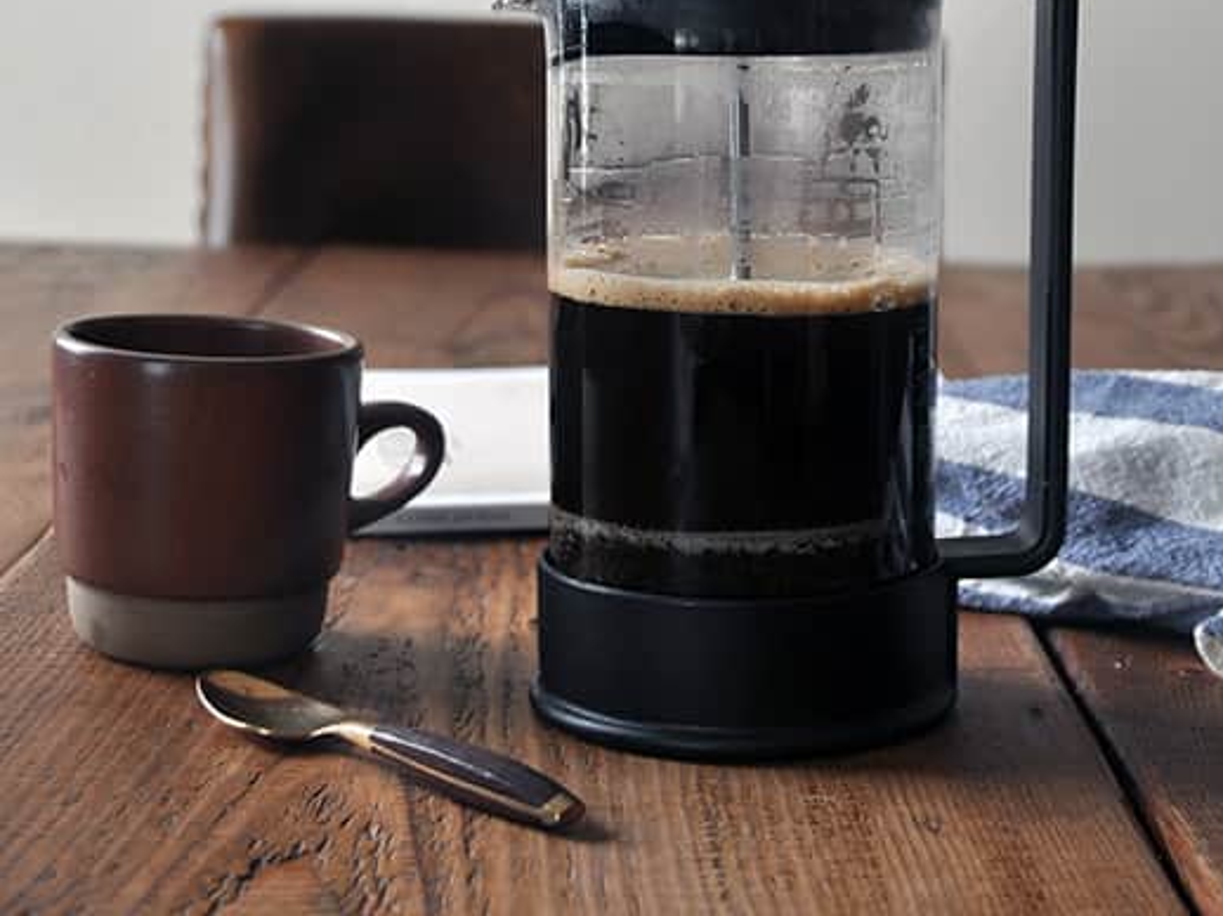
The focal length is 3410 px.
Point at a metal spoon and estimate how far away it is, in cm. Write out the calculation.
Pixel: (393, 747)
Edges: (194, 685), (581, 813)
Size in pixels = sqrt((581 - 194)^2 + (813 - 685)^2) = 408 px
True size: about 9.4 cm
Depth = focal length * true size / size in pixels = 3410 * 9.4 / 408 = 78.6 cm
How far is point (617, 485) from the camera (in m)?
0.832
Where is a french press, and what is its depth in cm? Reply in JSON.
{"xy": [763, 310], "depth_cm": 81.8}
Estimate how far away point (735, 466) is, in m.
0.818
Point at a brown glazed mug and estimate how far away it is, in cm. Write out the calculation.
Pixel: (213, 480)
Edges: (100, 650), (317, 329)
Size in pixels = sqrt((317 - 100)^2 + (650 - 329)^2) = 387 px
True size: about 9.7 cm
Depth = focal length * true size / size in pixels = 3410 * 9.7 / 387 = 85.5 cm
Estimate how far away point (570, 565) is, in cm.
84.4
